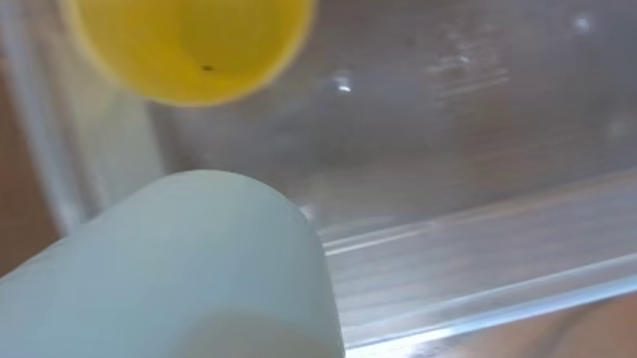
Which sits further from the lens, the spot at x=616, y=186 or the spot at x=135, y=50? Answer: the spot at x=616, y=186
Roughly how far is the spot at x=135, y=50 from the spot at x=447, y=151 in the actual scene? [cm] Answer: roughly 15.1 cm
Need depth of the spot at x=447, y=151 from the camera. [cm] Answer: roughly 26.0 cm
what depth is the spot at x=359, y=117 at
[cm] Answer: roughly 25.8 cm
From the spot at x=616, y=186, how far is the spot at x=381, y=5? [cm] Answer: roughly 15.1 cm
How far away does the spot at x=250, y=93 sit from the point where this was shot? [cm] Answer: roughly 25.7 cm
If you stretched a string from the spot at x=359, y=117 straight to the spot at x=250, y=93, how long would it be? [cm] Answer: roughly 5.4 cm
